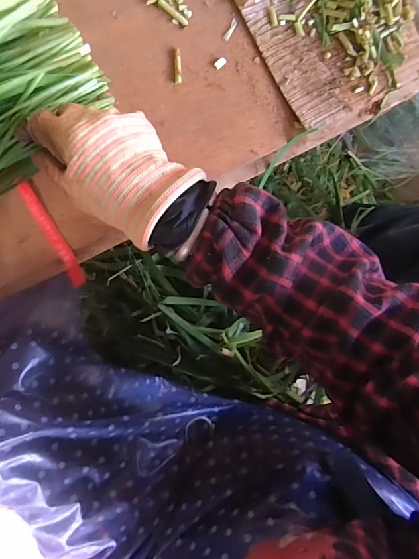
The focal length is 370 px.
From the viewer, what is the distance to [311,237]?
268 millimetres

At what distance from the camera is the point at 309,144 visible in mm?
403

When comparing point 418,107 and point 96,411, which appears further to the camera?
point 418,107

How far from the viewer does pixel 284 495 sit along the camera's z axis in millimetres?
348

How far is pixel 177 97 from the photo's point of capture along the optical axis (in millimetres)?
344

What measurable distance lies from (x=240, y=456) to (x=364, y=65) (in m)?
0.40

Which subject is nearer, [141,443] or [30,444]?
[30,444]

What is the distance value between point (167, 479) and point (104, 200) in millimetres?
272

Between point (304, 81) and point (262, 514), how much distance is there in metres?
0.39

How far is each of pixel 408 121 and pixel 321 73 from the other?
32.4 cm

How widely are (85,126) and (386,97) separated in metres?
0.34

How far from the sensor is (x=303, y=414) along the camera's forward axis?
0.44m

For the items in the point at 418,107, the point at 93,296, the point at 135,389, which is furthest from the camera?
the point at 418,107

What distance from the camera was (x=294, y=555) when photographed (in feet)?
0.89

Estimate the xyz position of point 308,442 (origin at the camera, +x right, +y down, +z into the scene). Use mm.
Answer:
(88, 143, 390)

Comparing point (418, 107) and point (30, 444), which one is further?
point (418, 107)

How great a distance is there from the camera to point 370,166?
0.71m

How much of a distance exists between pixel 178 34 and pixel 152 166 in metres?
0.18

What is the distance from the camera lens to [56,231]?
33.3 centimetres

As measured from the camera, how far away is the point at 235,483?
1.179ft

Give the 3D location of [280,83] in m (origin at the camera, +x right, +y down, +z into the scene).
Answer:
(0.072, -0.204, 0.359)

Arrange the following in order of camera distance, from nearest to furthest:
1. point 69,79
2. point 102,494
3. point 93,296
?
point 69,79
point 102,494
point 93,296

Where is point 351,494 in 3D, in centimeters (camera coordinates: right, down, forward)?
(11.2, 16.8, 35.6)
